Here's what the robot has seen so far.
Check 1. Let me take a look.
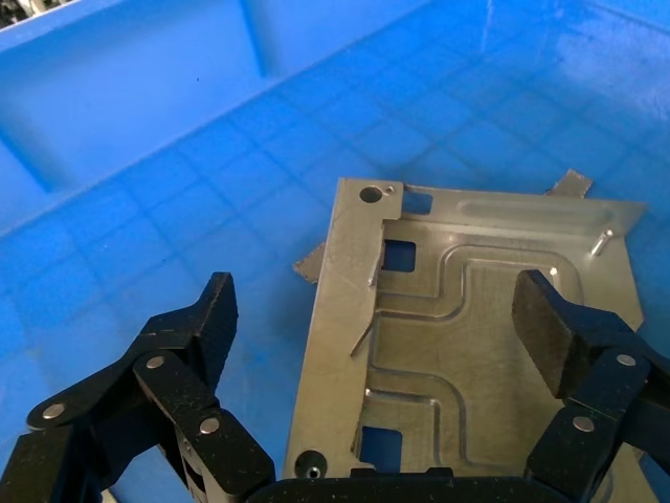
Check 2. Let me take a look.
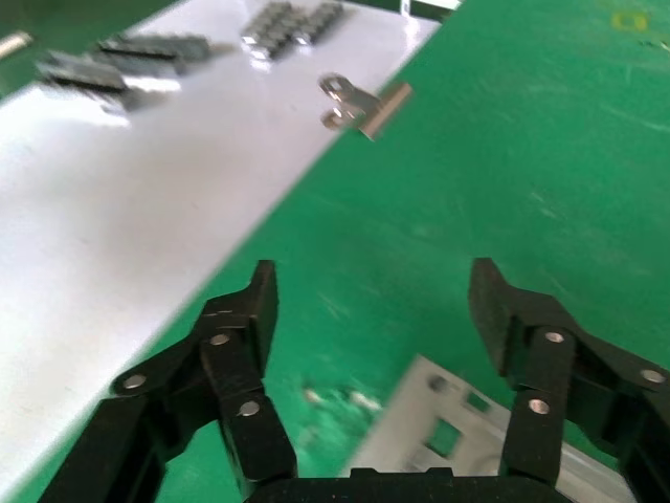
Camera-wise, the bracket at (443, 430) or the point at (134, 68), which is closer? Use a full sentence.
Measured from the camera, the closer of the bracket at (443, 430) and the point at (134, 68) is the bracket at (443, 430).

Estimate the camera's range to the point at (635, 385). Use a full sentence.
The camera is separated from the point at (635, 385) by 9.9 centimeters.

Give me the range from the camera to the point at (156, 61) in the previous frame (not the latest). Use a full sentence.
The point at (156, 61) in the previous frame (not the latest) is at a depth of 25.8 centimeters.

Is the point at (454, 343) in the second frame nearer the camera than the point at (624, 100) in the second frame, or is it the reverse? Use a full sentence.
Looking at the point at (454, 343) in the second frame and the point at (624, 100) in the second frame, the camera sits closer to the point at (454, 343) in the second frame.

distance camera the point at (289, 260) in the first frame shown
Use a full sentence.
The point at (289, 260) in the first frame shown sits 22.9 centimeters from the camera.

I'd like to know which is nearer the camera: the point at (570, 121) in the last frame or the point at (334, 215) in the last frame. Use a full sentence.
For the point at (570, 121) in the last frame versus the point at (334, 215) in the last frame, closer to the camera is the point at (334, 215) in the last frame.

